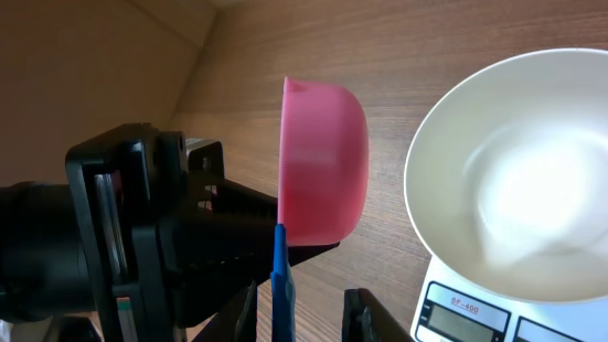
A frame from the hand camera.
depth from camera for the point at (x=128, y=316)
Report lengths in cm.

13.7 cm

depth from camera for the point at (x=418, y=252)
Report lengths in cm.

36.2 cm

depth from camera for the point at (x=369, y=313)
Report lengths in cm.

7.7 cm

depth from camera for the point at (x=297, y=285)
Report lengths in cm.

44.9 cm

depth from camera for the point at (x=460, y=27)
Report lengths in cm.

41.5 cm

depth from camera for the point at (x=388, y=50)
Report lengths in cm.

47.6 cm

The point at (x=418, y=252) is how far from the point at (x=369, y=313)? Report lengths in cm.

30.7 cm

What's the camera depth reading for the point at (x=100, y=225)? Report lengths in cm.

13.0 cm

